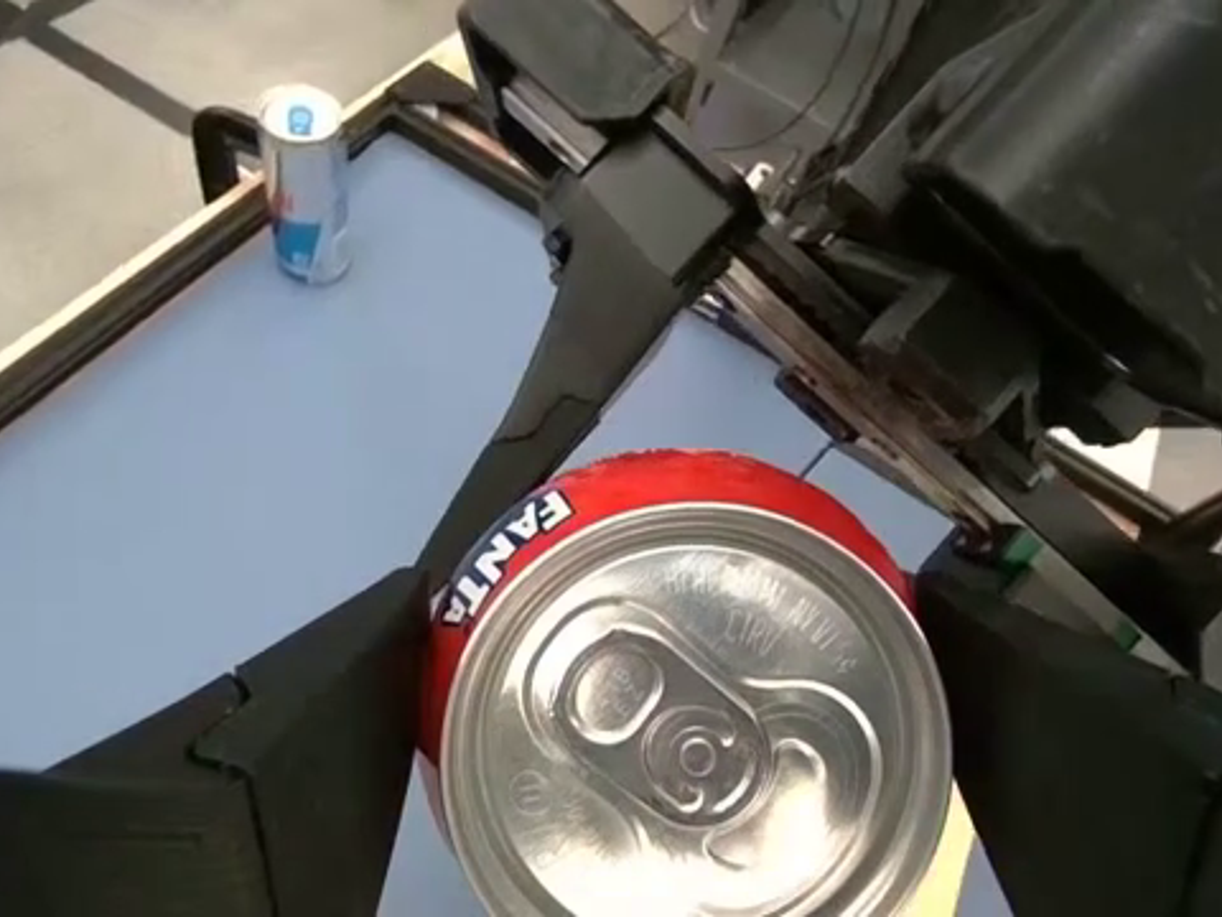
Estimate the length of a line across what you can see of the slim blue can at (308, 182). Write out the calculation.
Real size ≈ 5.1 cm
Edge pixels: (267, 185), (343, 181)
Size in pixels = √((343 - 267)² + (185 - 181)²) = 76 px
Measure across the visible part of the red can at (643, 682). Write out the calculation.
Real size ≈ 5.9 cm
Edge pixels: (426, 682), (938, 682)
Size in pixels = 938 - 426 = 512 px
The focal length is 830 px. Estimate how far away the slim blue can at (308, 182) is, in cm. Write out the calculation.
Depth = focal length · real size / size in pixels = 830 · 5.1 / 76 = 55.7 cm
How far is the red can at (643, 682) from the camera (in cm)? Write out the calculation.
Depth = focal length · real size / size in pixels = 830 · 5.9 / 512 = 9.6 cm
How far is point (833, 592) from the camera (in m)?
0.10
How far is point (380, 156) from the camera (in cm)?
72.0
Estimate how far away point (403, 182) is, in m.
0.71
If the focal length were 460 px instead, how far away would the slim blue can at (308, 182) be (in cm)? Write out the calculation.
Depth = focal length · real size / size in pixels = 460 · 5.1 / 76 = 30.9 cm
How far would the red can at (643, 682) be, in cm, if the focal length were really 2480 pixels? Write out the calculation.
Depth = focal length · real size / size in pixels = 2480 · 5.9 / 512 = 28.6 cm
